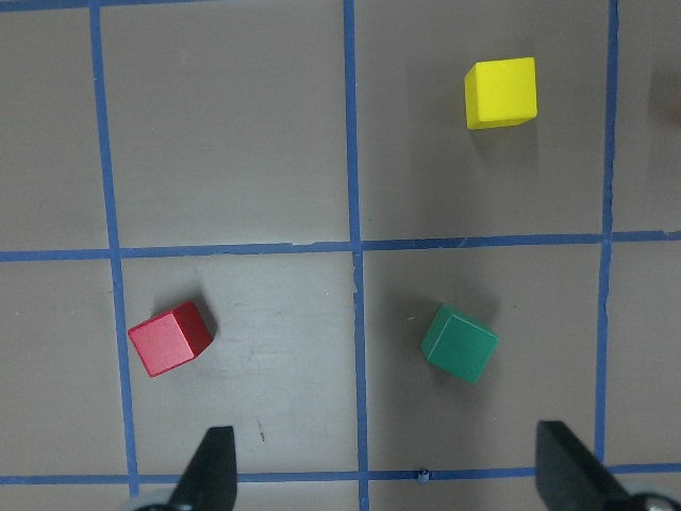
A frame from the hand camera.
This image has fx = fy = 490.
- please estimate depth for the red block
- Approx. 44.5 cm
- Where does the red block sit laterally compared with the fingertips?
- 16.7 cm to the left
